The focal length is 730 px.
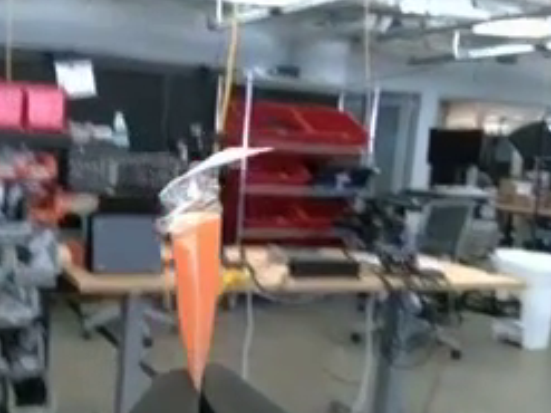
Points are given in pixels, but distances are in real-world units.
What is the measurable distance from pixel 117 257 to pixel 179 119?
2325 millimetres

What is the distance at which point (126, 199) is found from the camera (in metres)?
2.308

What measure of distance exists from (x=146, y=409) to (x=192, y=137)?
4.513 m

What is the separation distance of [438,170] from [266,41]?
1504 millimetres

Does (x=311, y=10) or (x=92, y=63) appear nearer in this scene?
(x=92, y=63)

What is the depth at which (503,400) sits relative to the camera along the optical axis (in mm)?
3805

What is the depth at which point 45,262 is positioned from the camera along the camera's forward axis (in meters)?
2.142

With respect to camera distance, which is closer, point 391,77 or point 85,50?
point 85,50

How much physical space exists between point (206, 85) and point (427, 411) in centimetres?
231.0

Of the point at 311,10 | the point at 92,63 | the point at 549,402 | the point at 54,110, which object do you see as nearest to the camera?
the point at 54,110

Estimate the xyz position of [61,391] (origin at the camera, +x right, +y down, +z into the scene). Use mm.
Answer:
(-950, 824, 3048)

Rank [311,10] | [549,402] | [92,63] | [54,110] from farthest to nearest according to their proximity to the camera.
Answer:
[311,10], [92,63], [549,402], [54,110]

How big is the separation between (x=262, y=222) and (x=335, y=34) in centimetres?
162.5

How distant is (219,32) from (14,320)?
3.338 meters

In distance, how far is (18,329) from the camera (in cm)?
212.9

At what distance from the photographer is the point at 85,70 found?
4293 mm

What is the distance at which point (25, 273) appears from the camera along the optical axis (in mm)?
2114

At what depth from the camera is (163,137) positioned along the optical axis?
447.9cm

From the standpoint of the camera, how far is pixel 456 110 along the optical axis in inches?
219.82

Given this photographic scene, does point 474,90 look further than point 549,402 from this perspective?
Yes

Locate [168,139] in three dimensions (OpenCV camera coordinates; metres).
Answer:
(-0.678, -0.415, 4.493)

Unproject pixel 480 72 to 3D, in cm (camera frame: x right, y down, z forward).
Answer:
(139.4, -93.0, 561.8)

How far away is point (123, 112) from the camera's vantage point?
4.368m
